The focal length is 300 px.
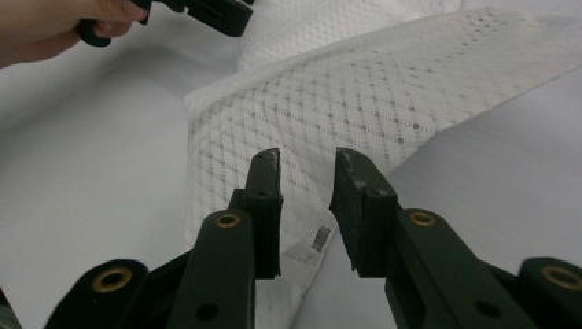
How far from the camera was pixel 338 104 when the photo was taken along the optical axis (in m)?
0.143

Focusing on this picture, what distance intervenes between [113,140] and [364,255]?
251 mm

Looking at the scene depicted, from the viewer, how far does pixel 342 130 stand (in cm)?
13.5

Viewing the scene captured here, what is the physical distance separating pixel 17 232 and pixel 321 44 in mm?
293

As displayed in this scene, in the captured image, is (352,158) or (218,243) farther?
(352,158)

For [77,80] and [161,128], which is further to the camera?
[77,80]

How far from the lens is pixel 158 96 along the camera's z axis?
262 millimetres

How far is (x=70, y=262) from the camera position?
0.718ft

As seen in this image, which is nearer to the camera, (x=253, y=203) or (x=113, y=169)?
(x=253, y=203)

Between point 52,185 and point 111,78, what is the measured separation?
11.2 centimetres

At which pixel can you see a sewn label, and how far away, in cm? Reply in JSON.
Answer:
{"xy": [319, 239], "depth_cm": 17.6}

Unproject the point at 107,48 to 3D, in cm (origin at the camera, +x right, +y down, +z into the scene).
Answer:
(-19.2, -12.2, 31.1)

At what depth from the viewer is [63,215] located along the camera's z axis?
23.7cm

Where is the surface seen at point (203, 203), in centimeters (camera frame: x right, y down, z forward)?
(-4.2, 1.9, 14.5)

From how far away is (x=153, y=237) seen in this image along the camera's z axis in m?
0.207

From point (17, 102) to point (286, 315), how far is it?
36.0cm

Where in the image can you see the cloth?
(357, 88)

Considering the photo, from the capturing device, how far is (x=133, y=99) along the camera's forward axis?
26.9 centimetres

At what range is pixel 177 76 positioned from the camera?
265 millimetres
